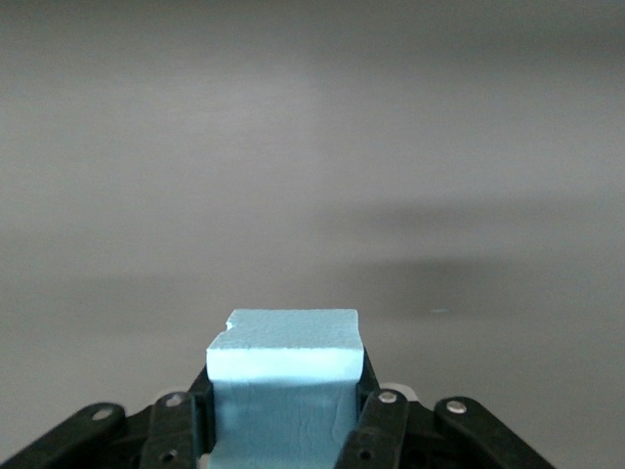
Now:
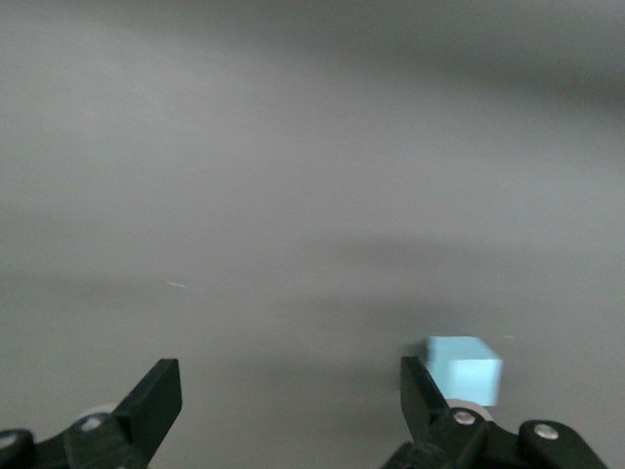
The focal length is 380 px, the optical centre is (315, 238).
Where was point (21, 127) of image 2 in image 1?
[289, 178]
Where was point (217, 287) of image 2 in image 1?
[480, 309]
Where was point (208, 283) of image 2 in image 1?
[471, 306]
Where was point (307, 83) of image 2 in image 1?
[573, 86]
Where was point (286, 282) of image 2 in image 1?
[552, 296]
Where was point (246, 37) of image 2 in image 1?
[507, 50]
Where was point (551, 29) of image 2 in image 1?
out of view
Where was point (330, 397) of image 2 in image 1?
[600, 409]
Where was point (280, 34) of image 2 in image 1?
[543, 39]
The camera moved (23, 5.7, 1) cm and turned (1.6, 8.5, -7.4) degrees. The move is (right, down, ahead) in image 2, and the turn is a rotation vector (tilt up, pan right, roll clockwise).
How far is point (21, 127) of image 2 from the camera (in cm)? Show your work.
In image 1: (289, 178)
Lens distortion: small
With the camera's turn undone = (289, 178) rotated by (-1.6, -8.5, 7.4) degrees = (239, 181)
Shift in x = 239 - 21 = 218 px
Pixels from centre = 239 - 315 = -76 px
Depth = (focal length · move right - pixels from centre · move ahead) / shift = (380 · 23 - (-76) · 1) / 218 = (8740 - (-76)) / 218 = 8816 / 218 = 40.4 cm
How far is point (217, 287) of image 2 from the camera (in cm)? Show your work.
In image 1: (480, 309)
Lens distortion: small
With the camera's turn undone = (480, 309) rotated by (-1.6, -8.5, 7.4) degrees = (407, 333)
Shift in x = 407 - 217 = 190 px
Pixels from centre = 407 - 315 = 92 px
Depth = (focal length · move right - pixels from centre · move ahead) / shift = (380 · 23 - 92 · 1) / 190 = (8740 - 92) / 190 = 8648 / 190 = 45.5 cm
